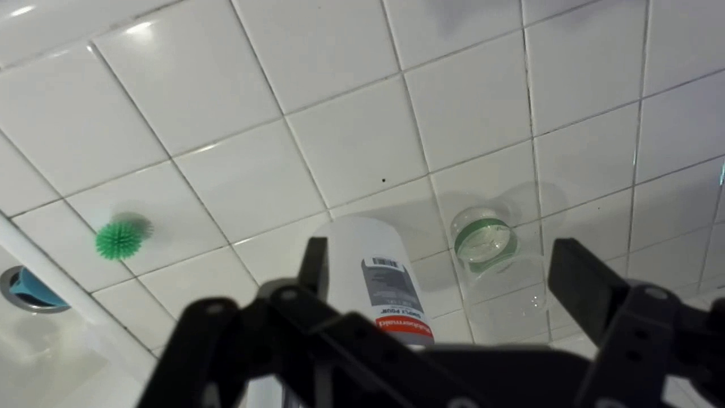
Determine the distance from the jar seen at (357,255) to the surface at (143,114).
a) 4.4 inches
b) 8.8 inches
b
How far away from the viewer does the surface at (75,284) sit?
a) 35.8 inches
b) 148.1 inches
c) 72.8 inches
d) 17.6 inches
d
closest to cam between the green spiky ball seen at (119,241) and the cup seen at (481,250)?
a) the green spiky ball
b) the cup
a
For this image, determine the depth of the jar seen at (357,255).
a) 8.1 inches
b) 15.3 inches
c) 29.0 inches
b
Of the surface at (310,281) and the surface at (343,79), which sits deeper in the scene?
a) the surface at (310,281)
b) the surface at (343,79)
b
